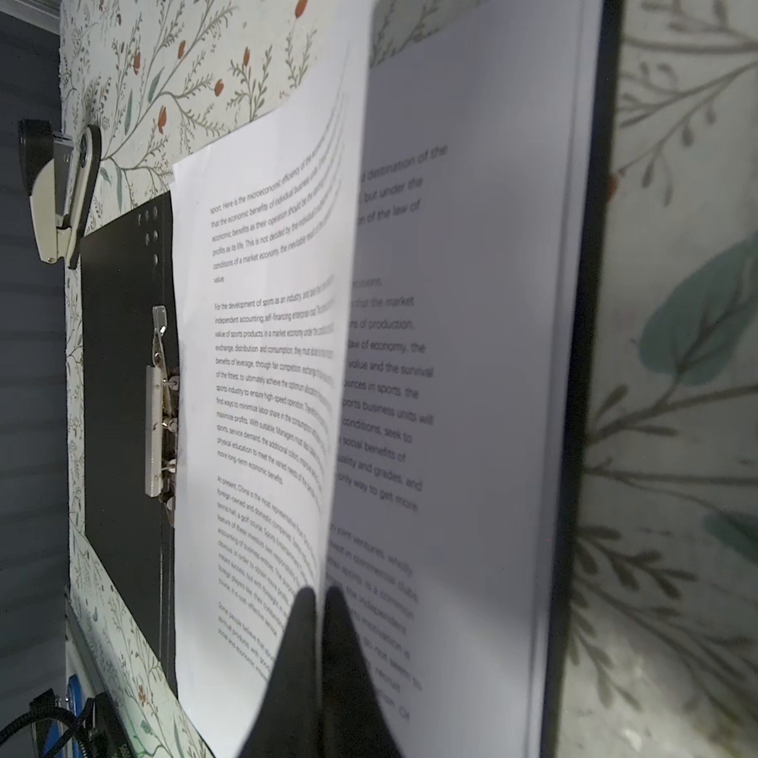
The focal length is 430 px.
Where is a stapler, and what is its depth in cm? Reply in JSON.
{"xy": [59, 164], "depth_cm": 39.4}
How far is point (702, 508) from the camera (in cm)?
8.1
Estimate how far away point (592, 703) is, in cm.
9.6
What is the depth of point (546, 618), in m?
0.102
